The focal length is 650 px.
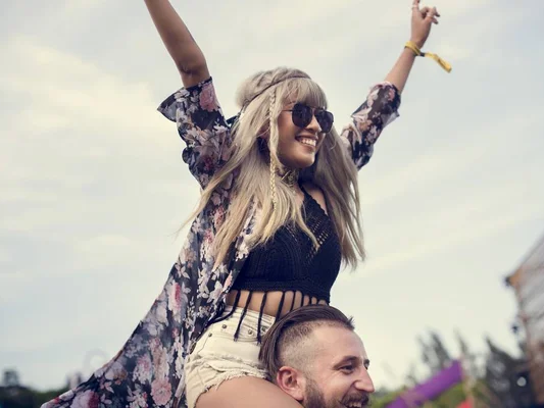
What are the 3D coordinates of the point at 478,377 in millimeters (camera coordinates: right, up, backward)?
(8647, -7298, -27277)

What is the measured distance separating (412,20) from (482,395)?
18.8 metres

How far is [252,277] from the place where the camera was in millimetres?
3102

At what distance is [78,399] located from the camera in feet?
9.99

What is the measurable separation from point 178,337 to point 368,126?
1.86m

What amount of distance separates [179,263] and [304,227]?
26.4 inches

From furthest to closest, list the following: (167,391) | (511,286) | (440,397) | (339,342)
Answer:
(440,397)
(511,286)
(167,391)
(339,342)

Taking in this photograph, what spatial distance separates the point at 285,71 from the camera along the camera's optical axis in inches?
141

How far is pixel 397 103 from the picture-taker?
4338 mm

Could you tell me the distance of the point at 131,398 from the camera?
10.2ft

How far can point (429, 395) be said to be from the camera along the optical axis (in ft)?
87.3

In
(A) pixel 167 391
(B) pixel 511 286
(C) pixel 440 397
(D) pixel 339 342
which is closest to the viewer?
(D) pixel 339 342

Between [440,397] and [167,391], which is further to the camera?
[440,397]

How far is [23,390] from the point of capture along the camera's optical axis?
14.0 m

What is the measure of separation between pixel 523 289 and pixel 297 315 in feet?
48.9

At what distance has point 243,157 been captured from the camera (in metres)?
3.34

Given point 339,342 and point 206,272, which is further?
point 206,272

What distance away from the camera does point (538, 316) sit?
51.3 feet

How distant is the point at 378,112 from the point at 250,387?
2204 millimetres

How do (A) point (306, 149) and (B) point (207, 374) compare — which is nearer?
(B) point (207, 374)

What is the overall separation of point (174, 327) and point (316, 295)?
0.73 meters

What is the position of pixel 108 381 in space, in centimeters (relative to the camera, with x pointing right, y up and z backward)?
(-78, -85, -311)

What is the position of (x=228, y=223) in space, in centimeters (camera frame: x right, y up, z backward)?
(-22, -10, -321)
